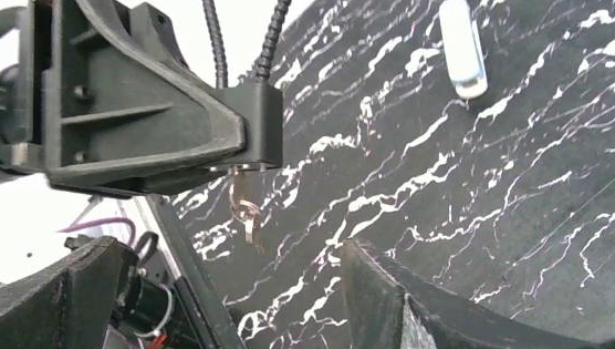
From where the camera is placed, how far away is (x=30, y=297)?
8.6 centimetres

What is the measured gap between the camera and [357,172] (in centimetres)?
53.7

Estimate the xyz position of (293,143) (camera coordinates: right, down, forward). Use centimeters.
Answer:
(-2.0, -3.9, 61.5)

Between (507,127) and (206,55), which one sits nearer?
(507,127)

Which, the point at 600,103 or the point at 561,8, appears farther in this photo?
the point at 561,8

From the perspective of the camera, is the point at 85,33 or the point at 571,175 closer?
the point at 85,33

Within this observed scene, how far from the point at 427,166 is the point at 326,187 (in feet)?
0.37

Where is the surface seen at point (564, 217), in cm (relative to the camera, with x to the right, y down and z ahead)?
(20.4, 3.5, 40.6)

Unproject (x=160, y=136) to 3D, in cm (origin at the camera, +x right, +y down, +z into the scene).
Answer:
(-5.8, -1.5, 18.6)

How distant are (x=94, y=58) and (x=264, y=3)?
60.8cm

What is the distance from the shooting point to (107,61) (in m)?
0.20

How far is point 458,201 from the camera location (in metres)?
0.46

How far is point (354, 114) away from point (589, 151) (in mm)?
246

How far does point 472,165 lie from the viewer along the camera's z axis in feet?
1.55

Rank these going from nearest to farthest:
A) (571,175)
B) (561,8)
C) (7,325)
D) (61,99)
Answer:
(7,325) < (61,99) < (571,175) < (561,8)

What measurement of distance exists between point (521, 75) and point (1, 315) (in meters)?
0.51

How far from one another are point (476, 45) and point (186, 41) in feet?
1.41

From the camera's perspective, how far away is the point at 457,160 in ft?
1.59

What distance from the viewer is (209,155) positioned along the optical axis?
0.18 metres

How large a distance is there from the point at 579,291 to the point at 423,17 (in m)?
0.38

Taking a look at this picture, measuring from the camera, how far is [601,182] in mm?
408

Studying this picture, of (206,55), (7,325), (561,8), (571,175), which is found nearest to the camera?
(7,325)

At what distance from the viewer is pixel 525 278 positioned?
0.39 metres
